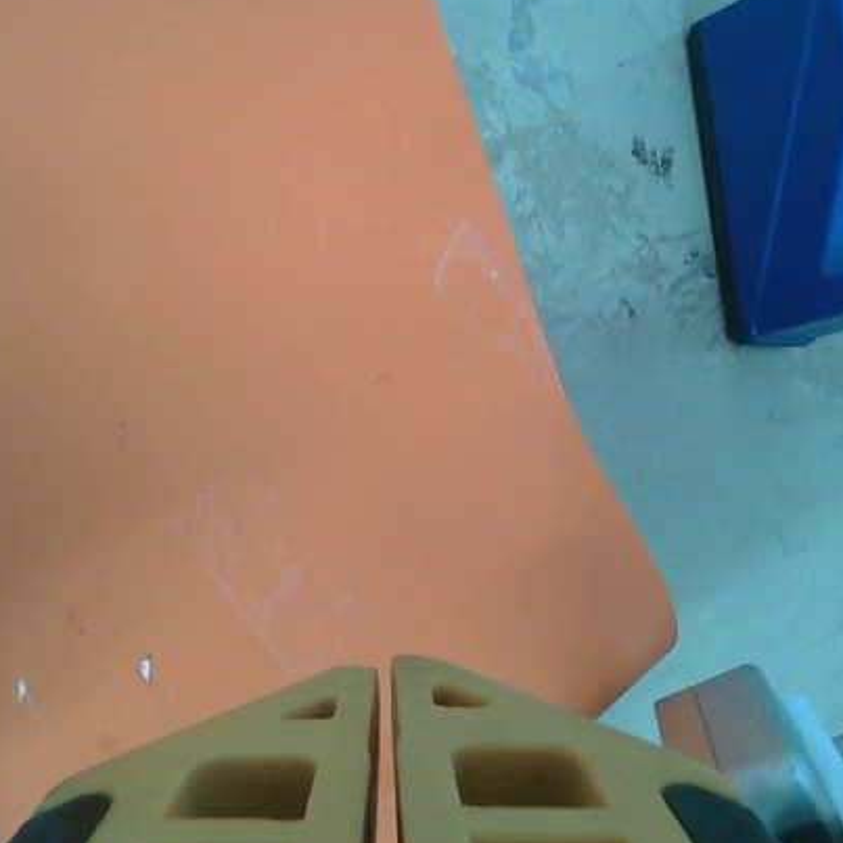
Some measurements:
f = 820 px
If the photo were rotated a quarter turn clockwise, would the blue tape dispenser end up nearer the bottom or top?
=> bottom
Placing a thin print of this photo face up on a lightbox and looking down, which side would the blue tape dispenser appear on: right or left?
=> right
